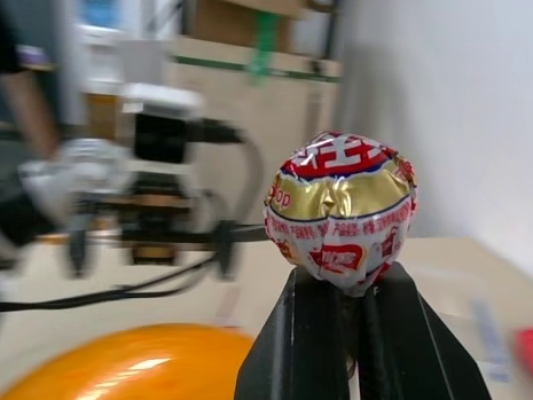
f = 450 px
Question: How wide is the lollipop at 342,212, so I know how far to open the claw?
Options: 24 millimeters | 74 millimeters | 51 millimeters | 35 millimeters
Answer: 24 millimeters

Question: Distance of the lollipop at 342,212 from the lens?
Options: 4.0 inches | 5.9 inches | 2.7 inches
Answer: 2.7 inches

